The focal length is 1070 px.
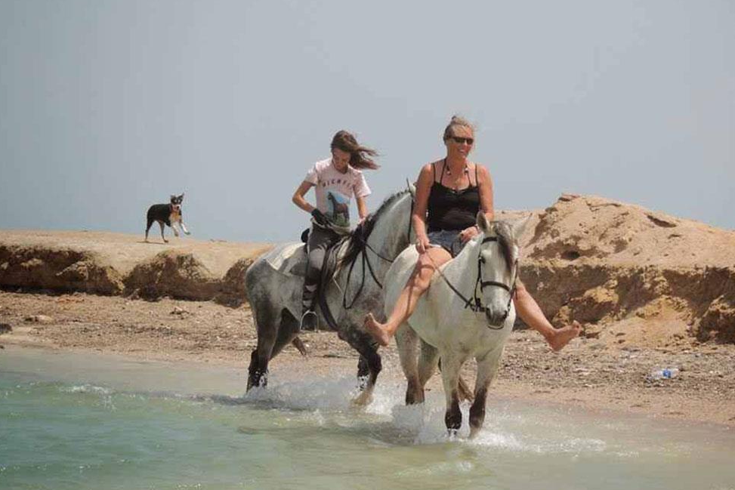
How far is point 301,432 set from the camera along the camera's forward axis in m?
9.68

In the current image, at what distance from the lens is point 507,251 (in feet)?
25.4

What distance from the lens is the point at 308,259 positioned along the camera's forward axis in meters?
11.2

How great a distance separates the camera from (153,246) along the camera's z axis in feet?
82.7

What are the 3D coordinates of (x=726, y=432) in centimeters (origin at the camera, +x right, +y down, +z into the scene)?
(325, 170, 969)

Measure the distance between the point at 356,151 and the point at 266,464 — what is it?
4.01m

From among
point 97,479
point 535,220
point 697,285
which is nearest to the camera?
point 97,479

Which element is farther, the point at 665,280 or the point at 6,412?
the point at 665,280

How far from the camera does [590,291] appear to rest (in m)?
15.8

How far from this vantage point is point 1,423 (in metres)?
10.2

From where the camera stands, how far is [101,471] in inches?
312

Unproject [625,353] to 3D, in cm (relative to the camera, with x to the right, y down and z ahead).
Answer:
(333, 140, 1381)

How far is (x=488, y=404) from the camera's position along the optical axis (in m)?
11.8

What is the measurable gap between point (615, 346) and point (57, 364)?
798 cm

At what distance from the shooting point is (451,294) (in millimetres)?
8375

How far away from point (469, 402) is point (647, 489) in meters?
3.12

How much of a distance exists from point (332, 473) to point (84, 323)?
13.3 m

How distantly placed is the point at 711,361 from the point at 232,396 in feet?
18.7

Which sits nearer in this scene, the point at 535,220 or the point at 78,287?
the point at 535,220

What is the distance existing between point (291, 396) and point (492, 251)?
4603 millimetres

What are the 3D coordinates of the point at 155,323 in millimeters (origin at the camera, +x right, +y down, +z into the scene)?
(-3910, 1452, 19784)

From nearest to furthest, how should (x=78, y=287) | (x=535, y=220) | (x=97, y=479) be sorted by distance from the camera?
(x=97, y=479) < (x=535, y=220) < (x=78, y=287)

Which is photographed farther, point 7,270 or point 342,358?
point 7,270
